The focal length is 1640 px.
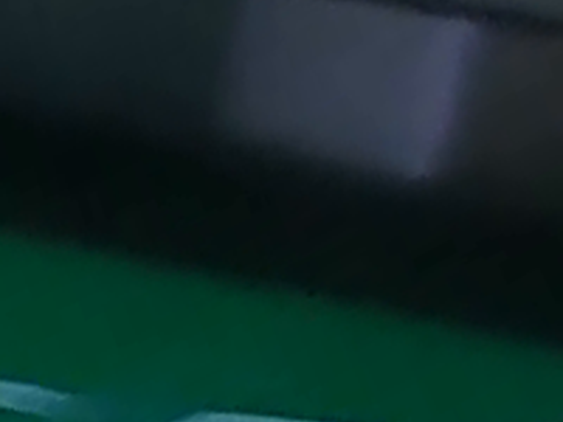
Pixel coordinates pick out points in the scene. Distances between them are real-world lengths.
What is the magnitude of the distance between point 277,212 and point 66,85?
0.28m

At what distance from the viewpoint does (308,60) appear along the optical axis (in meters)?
1.81

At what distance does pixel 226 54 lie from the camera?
1.90 metres

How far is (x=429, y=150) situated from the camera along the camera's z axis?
167.7 cm

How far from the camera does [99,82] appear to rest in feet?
6.01

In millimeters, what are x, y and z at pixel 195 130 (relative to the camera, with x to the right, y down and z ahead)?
(-98, -92, 1883)

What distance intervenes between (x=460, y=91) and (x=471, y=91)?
17 millimetres

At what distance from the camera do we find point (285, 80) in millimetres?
1823

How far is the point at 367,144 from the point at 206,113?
214mm

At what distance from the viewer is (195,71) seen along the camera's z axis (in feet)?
6.01

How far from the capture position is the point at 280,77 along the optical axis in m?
1.83

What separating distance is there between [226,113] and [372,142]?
19.6 cm

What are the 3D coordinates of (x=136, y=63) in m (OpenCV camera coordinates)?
(-0.162, -0.165, 1.825)

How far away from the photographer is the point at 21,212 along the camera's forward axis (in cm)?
197.5

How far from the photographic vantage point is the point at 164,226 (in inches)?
76.95

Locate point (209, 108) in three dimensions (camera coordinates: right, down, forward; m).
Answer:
(-0.081, -0.117, 1.859)

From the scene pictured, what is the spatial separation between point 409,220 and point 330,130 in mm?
128
